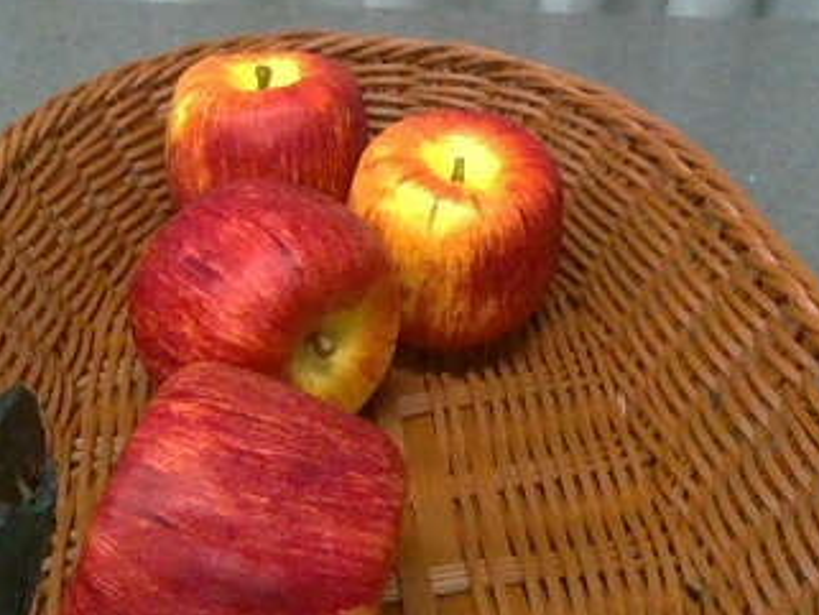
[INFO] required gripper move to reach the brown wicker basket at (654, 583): 64 mm to the right, 141 mm down, 90 mm forward
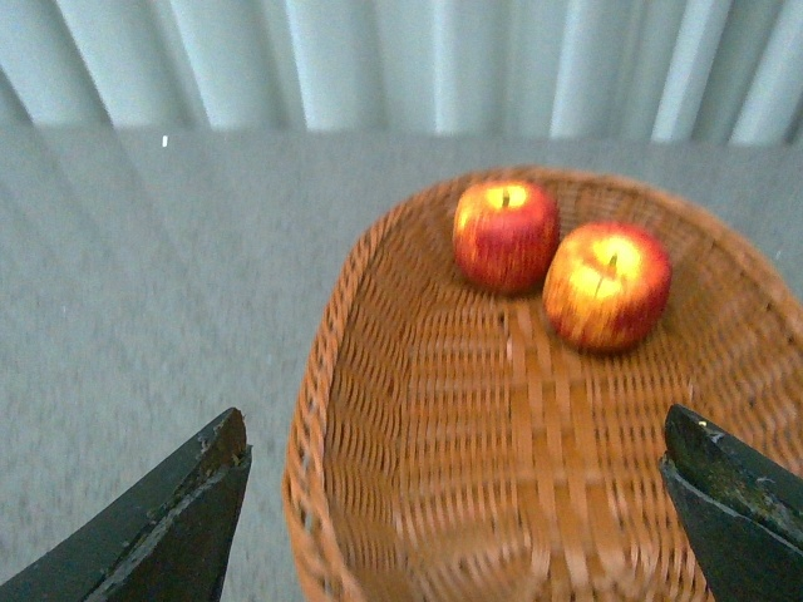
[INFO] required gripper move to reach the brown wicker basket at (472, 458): 28 mm to the right, 128 mm down, 109 mm forward
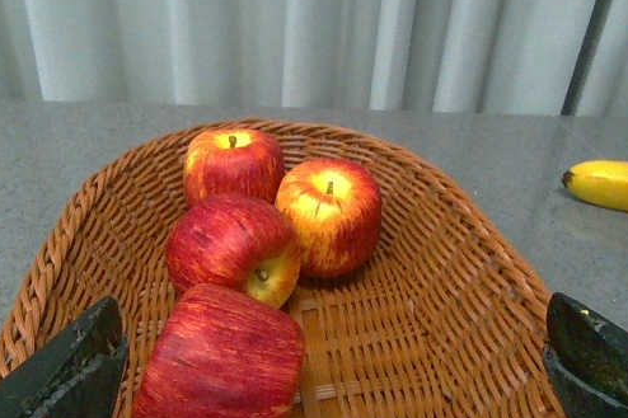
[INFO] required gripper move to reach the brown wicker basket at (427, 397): 64 mm to the right, 141 mm down, 88 mm forward
